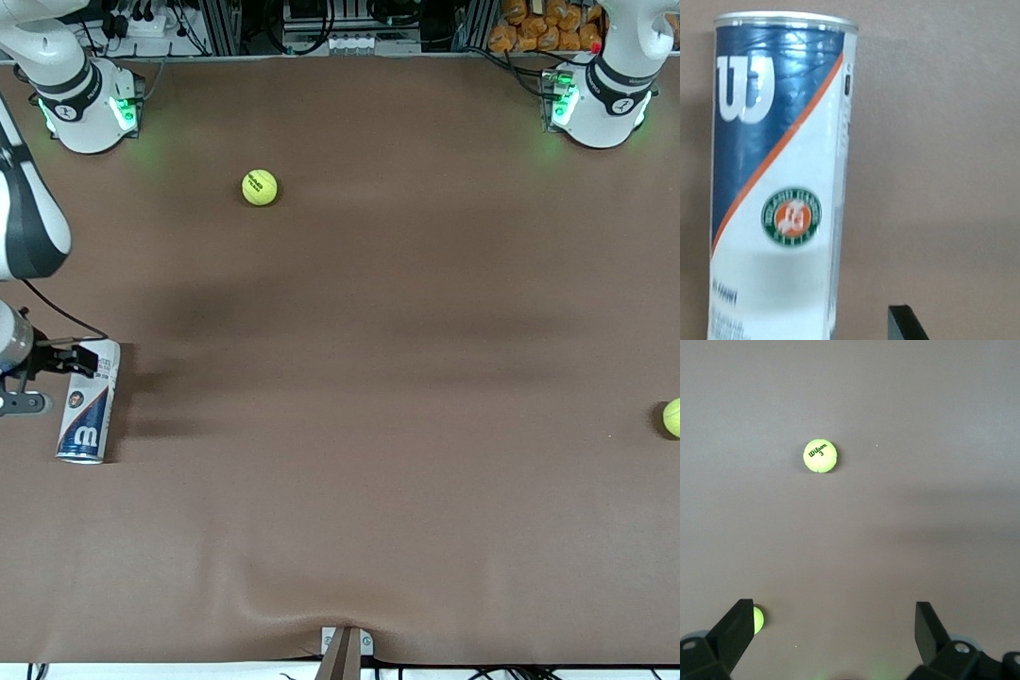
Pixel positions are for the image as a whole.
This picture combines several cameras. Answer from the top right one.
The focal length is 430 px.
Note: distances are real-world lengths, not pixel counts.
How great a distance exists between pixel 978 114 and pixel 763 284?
0.554 feet

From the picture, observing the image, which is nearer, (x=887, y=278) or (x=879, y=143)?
(x=879, y=143)

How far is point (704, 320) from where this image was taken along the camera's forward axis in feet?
0.948

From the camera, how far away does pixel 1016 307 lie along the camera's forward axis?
0.314 m

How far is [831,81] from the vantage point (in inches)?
7.65

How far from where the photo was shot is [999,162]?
0.952 ft

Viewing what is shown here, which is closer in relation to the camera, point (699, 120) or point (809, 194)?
point (809, 194)

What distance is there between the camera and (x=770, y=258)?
0.202 metres

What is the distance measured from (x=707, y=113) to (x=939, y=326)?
21.2 centimetres

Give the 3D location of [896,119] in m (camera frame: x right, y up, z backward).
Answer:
(0.028, 0.032, -0.276)

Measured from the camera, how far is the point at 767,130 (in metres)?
0.189

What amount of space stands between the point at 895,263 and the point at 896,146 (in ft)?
0.257

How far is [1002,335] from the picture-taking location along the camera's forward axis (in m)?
0.317

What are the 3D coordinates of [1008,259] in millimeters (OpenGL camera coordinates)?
(104, -59, -305)

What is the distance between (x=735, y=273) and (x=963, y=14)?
0.199 meters

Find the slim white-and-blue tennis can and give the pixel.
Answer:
[777, 224]

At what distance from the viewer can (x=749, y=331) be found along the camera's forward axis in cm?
21.0

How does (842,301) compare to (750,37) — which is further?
(842,301)
